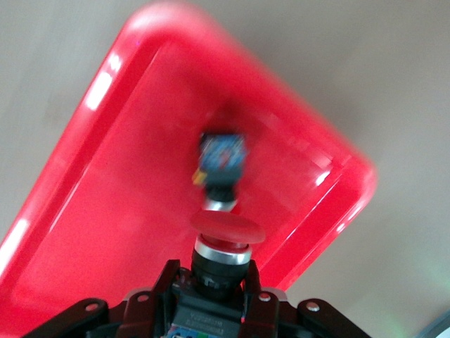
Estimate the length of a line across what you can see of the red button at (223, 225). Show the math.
True span: about 4.0 cm
Edges: (190, 218), (264, 235)
Span in pixels = sqrt((264 - 190)^2 + (235 - 218)^2) = 76 px
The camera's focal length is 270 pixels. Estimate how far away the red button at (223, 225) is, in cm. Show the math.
Depth = focal length * true span / span in pixels = 270 * 4.0 / 76 = 14.2 cm
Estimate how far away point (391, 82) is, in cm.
25.5
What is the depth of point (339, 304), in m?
0.385
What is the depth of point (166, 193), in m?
0.251
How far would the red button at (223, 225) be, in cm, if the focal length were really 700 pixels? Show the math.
Depth = focal length * true span / span in pixels = 700 * 4.0 / 76 = 36.8 cm
